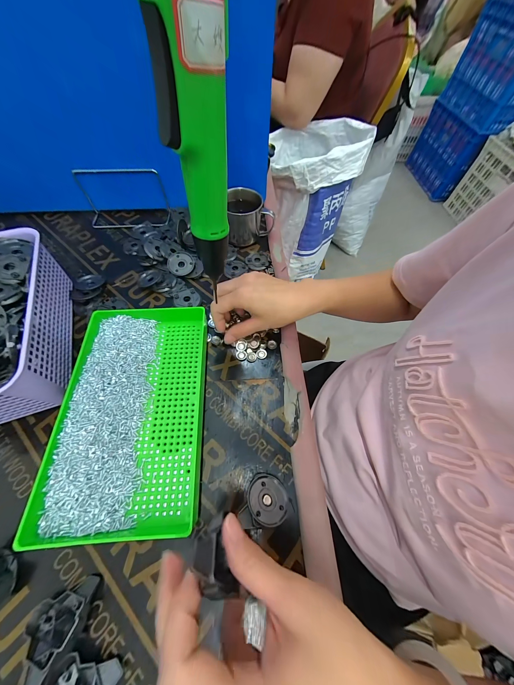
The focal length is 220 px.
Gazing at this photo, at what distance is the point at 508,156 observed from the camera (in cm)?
126.9

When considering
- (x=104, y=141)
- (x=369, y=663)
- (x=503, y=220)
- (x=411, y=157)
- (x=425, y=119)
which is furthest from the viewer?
(x=411, y=157)

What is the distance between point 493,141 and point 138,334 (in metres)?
2.201

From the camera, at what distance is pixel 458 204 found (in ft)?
5.093

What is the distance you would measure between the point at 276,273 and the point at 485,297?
0.264 meters

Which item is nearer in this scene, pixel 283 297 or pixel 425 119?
pixel 283 297

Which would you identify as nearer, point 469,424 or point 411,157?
point 469,424

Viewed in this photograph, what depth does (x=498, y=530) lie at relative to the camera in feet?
0.497

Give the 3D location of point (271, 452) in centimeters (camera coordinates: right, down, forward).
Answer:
(1.6, 12.8, 25.9)

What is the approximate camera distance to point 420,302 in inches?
12.50

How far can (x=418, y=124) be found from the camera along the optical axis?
5.536ft

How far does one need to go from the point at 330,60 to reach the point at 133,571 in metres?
1.147

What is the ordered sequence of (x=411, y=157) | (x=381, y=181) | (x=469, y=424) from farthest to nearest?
(x=411, y=157) > (x=381, y=181) > (x=469, y=424)

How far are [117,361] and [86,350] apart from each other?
4.9 cm

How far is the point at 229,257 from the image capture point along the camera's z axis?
398 millimetres

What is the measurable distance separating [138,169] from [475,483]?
58.0cm

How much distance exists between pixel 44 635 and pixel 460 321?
448 millimetres

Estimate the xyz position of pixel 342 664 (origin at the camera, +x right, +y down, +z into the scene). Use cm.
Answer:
(4.5, 16.8, 11.6)

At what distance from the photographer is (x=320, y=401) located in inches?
14.83

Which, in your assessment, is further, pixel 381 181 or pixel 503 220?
pixel 381 181

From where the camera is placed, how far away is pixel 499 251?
0.632ft

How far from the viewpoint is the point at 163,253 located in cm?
37.4

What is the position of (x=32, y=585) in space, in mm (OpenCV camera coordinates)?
(-207, 223, 205)
